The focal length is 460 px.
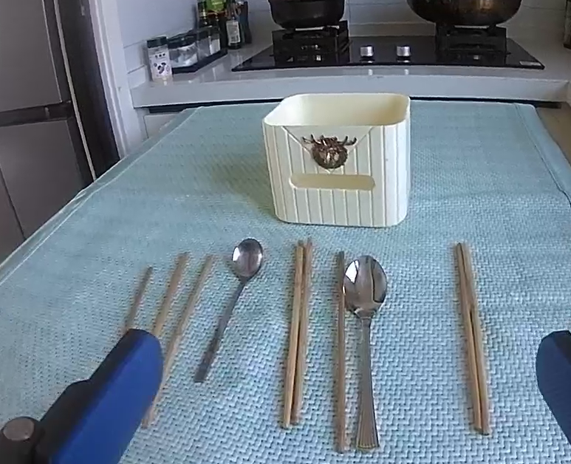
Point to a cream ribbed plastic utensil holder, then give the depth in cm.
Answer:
(339, 159), 48.1 cm

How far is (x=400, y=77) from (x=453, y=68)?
13.3 cm

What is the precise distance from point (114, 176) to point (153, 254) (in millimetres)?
284

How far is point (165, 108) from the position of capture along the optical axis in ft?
3.56

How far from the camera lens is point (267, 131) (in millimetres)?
497

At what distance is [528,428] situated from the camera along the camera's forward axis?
0.877 ft

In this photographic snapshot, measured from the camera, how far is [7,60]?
1.06 metres

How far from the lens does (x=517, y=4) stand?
92.3cm

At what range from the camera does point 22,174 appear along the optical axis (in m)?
1.27

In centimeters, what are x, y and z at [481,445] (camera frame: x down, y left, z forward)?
(15.0, -12.9, 26.7)

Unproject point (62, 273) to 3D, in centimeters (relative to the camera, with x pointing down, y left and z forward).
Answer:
(5.5, 28.0, 51.9)

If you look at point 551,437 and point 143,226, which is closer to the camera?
point 551,437

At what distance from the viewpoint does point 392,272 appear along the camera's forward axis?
442mm

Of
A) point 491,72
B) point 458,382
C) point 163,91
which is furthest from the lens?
point 163,91

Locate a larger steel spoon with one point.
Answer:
[365,329]

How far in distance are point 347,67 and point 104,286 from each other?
2.400 ft

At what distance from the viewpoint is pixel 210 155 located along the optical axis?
775mm

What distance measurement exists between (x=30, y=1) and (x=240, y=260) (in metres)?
1.00

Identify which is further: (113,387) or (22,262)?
(22,262)
